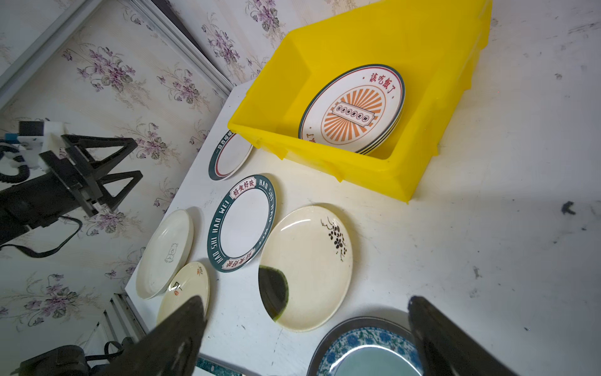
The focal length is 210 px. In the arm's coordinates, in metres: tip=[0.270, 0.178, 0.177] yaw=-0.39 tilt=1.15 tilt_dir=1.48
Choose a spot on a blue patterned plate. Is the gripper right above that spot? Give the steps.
Blue patterned plate: pixel (367, 355)
Spot straight below the gripper: (392, 322)
Offset right in the picture ≈ -0.034 m
Offset up in the picture ≈ -0.025 m
Picture right, in the arm's axes = (cos(yaw), sin(yaw)) = (cos(-0.39), sin(-0.39)) = (0.925, -0.380)
Picture up, in the arm's axes = (-sin(yaw), cos(yaw)) = (0.380, 0.925)
Move = offset right * picture right + offset up * picture up = -0.034 * (0.925, -0.380) + (-0.025) * (0.380, 0.925) = (-0.041, -0.010) m
Goal = tip + move = (0.270, 0.178) + (-0.041, -0.010) = (0.229, 0.168) m
Length of the move = sqrt((-0.041)^2 + (-0.010)^2) = 0.042 m
Lined up (within 0.02 m)? 0.042 >= 0.02, so no
